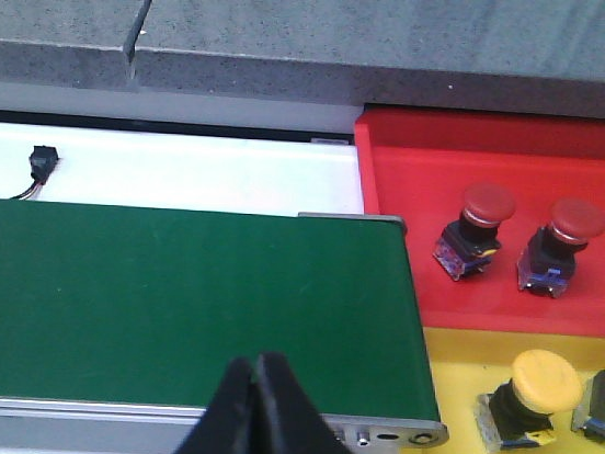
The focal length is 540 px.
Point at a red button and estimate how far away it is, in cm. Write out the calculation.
Position in the image: (489, 202)
Endpoints: (465, 202), (514, 202)
Size in the image = 514 − 465 = 49 px
Physical size ≈ 3.4 cm
Distance from the camera = focal length × physical size / size in the image = 540 × 3.4 / 49 = 37.5 cm
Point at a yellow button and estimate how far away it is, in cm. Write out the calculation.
Position in the image: (547, 384)
Endpoints: (514, 386), (577, 375)
Size in the image = √((577 − 514)² + (386 − 375)²) = 64 px
Physical size ≈ 3.6 cm
Distance from the camera = focal length × physical size / size in the image = 540 × 3.6 / 64 = 30.4 cm
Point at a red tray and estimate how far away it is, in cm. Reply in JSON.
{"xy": [421, 156], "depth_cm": 54.2}
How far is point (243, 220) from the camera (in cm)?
38.5
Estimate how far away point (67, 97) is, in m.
0.536
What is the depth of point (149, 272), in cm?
35.3
